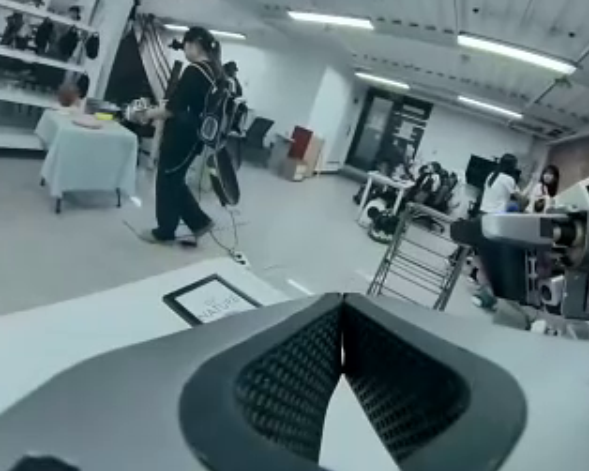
1. Is point (462,299) or point (368,109) the nearer one?
Point (462,299)
2. Who is nearer to the camera, point (396,12) or point (233,288)?
Point (233,288)
3. Which is farther away in this picture, point (374,4) or point (528,160)?
Point (528,160)
4. Compute the depth of point (588,280) in camera coordinates. I need it in centimetres.
21 cm
